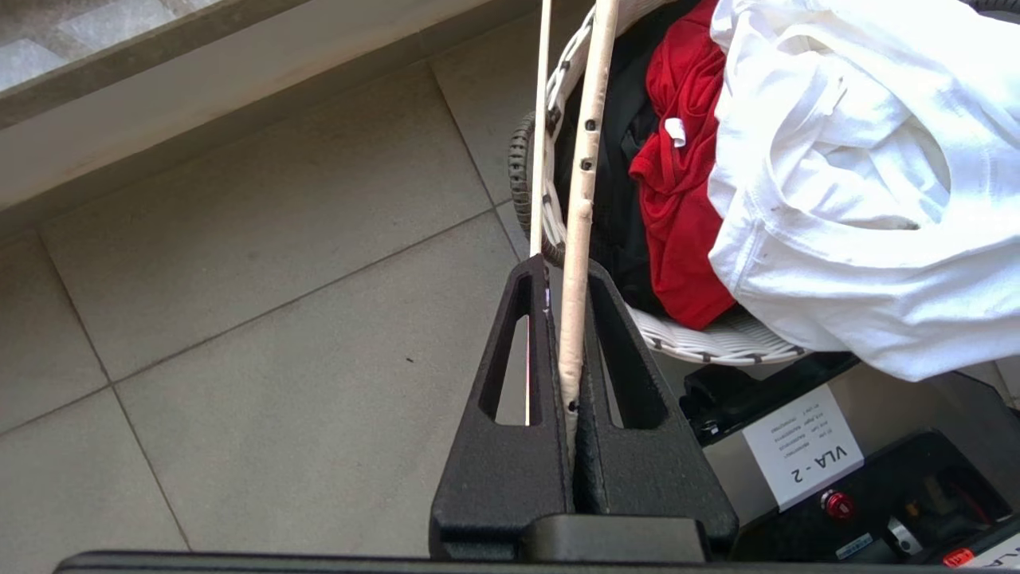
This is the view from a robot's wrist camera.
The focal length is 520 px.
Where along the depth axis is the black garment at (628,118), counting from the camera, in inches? In this image, the depth of the black garment at (628,118) is roughly 17.5 inches.
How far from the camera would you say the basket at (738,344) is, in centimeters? The basket at (738,344) appears at a camera distance of 45.7 centimeters.
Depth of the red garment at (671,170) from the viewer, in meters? The camera sees the red garment at (671,170) at a depth of 0.421 meters.
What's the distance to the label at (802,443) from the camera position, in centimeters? The label at (802,443) is at a depth of 52.0 centimeters.
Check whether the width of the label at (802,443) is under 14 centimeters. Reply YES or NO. YES.
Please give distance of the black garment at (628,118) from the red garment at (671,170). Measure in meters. A string stretched from the black garment at (628,118) to the red garment at (671,170) would measure 0.062 meters.
